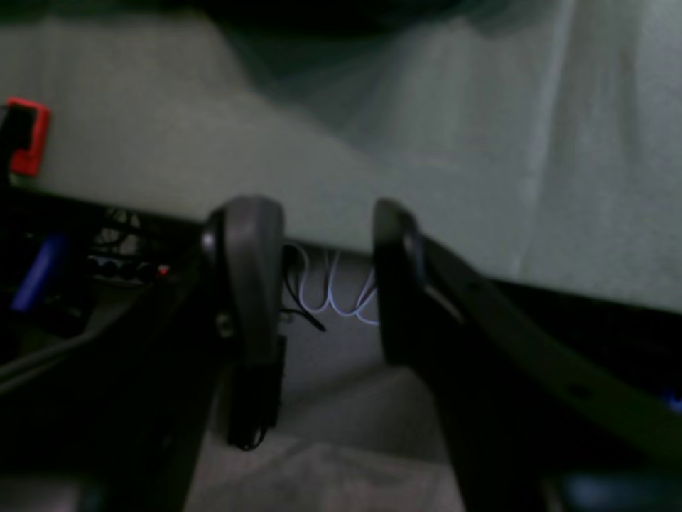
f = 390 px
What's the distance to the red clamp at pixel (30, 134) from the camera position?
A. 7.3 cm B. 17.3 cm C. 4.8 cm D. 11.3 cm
B
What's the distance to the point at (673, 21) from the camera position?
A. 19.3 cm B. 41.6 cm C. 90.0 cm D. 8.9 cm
A
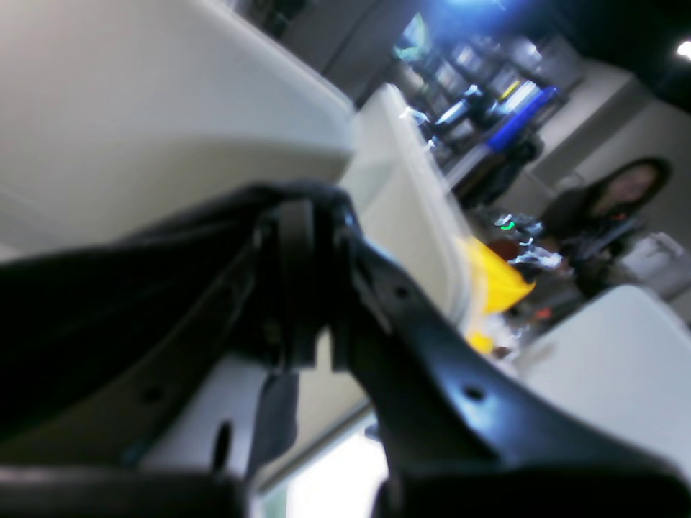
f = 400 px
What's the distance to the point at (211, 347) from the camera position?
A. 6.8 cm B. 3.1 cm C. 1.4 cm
A
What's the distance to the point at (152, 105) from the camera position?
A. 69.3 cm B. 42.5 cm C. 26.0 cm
B
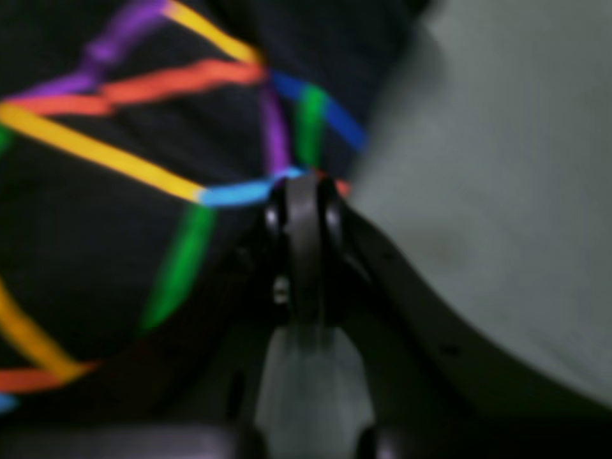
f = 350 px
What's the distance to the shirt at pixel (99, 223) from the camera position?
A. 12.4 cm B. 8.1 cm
A
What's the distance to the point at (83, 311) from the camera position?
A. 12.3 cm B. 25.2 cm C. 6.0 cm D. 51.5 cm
A
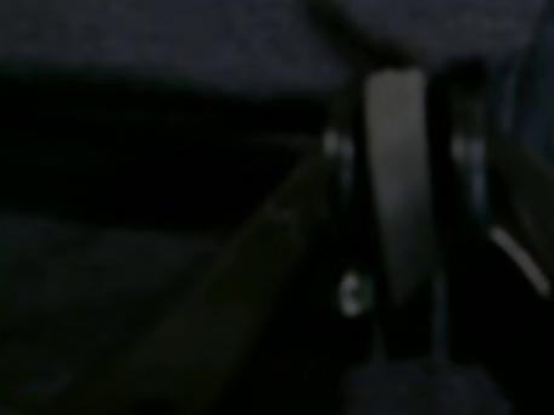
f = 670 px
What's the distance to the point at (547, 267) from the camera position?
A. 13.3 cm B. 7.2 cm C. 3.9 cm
B
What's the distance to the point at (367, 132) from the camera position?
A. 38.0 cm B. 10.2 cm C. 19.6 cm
B
